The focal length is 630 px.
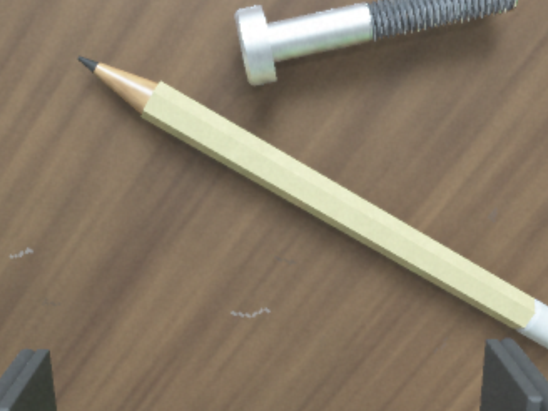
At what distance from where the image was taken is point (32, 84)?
0.134 m

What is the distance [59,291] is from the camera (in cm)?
14.6

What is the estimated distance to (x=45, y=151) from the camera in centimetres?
13.8

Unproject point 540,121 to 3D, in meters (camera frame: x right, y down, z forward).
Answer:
(0.059, -0.019, 0.141)

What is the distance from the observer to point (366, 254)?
0.483ft

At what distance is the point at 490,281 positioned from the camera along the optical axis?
143 millimetres

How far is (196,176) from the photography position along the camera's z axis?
141 mm

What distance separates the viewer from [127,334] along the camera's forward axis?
0.492ft

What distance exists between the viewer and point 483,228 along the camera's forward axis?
0.147 meters
